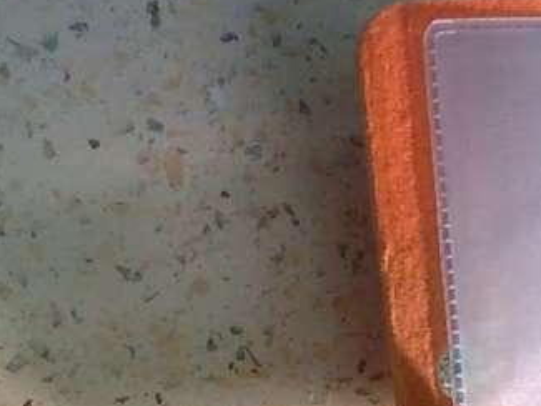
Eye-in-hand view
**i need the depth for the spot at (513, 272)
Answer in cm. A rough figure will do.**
10 centimetres

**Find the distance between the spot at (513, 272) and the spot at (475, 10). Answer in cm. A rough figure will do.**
4 centimetres

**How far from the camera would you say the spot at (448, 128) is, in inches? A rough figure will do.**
4 inches

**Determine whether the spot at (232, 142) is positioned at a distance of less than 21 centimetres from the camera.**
yep

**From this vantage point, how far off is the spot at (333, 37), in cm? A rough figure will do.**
11 centimetres

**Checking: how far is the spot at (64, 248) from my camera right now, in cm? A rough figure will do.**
10 centimetres

